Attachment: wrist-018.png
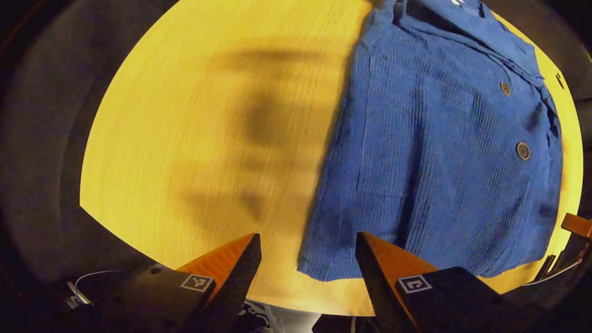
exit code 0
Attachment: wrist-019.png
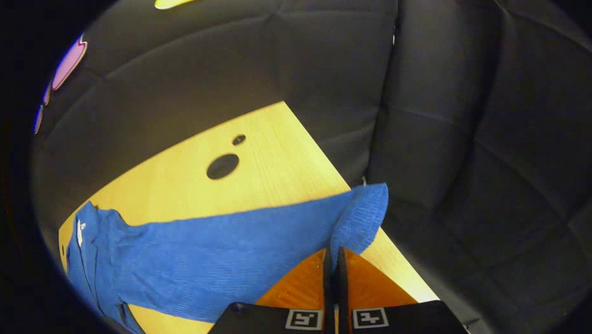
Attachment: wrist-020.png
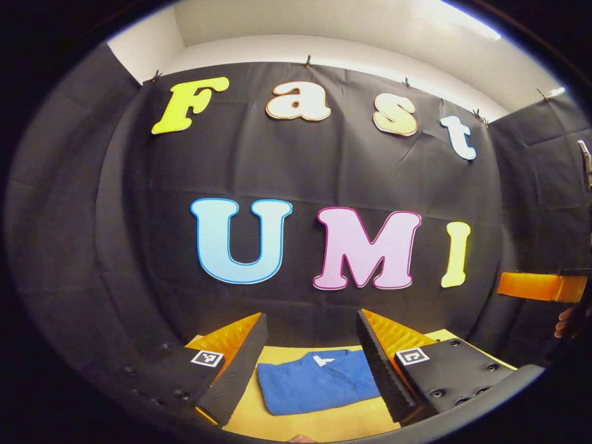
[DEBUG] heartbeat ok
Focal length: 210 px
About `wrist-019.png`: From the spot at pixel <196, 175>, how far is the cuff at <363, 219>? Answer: 24.6 centimeters
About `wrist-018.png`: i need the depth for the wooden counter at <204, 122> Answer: 20.7 centimeters
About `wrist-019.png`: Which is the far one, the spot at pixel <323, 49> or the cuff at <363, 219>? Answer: the spot at pixel <323, 49>
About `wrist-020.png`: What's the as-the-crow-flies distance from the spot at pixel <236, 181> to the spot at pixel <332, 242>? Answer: 35.7 centimeters
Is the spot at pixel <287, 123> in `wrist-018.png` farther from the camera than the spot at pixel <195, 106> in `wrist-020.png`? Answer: no
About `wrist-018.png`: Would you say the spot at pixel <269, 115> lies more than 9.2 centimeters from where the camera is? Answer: yes
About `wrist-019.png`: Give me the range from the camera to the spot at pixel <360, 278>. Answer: 9.2 centimeters
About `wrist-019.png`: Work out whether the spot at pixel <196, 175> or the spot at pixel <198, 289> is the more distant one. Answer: the spot at pixel <196, 175>
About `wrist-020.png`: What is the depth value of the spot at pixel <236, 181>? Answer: 59.6 centimeters
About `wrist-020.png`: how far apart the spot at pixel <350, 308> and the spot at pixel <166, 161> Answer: 85.0 centimeters
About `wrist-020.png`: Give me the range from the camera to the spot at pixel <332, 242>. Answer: 59.0 centimeters
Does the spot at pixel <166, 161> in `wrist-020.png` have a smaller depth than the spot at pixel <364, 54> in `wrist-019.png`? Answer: no
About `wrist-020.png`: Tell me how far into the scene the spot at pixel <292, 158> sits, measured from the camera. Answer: 60.4 centimeters
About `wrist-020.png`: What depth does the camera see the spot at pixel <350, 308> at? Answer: 60.9 centimeters
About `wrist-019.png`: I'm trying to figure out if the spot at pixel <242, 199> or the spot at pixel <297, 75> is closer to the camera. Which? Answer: the spot at pixel <242, 199>
